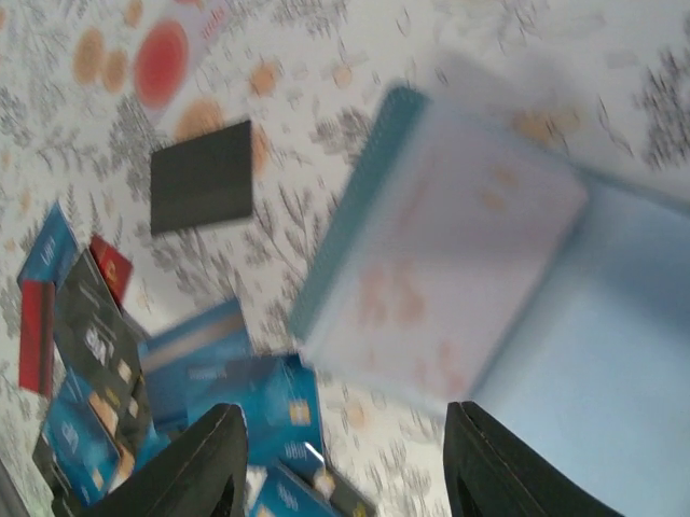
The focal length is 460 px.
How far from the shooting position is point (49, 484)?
1.063 feet

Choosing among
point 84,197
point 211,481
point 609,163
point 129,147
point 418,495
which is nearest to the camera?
point 211,481

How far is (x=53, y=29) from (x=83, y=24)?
1.88 inches

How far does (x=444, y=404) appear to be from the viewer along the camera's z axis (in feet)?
0.540

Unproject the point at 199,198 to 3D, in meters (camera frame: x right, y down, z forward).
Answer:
(-0.080, -0.033, 0.255)

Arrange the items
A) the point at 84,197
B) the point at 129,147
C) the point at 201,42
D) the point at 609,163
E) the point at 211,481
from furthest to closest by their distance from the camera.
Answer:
the point at 84,197, the point at 129,147, the point at 201,42, the point at 609,163, the point at 211,481

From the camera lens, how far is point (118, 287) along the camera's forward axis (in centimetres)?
29.4

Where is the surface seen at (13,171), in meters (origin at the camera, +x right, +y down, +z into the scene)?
(-0.281, -0.074, 0.387)

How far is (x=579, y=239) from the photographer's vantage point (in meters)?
0.152

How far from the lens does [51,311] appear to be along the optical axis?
0.336 meters

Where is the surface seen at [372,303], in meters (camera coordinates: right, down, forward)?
(0.009, 0.014, 0.150)

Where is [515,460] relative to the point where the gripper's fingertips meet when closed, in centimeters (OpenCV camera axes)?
(2.3, -0.6, -2.9)

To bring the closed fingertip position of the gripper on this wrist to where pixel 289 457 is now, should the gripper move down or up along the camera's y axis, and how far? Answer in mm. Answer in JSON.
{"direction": "down", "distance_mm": 56}

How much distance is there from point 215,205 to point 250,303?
5.9 cm

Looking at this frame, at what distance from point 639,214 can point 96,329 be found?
0.304m

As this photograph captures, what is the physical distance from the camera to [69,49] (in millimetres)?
346

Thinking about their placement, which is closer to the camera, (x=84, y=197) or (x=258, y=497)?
(x=258, y=497)

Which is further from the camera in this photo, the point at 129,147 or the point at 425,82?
the point at 129,147

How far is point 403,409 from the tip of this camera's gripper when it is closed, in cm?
9.5

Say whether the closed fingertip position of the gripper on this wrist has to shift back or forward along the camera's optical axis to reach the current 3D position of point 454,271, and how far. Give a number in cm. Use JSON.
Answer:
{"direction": "forward", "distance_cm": 5.3}

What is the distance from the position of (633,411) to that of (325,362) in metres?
0.093

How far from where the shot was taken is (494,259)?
14.9 centimetres

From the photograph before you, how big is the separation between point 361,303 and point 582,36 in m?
0.117

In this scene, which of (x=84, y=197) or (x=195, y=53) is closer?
(x=195, y=53)

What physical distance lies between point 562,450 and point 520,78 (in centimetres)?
12.6

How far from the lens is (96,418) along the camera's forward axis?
298mm

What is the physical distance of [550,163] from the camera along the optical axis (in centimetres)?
15.5
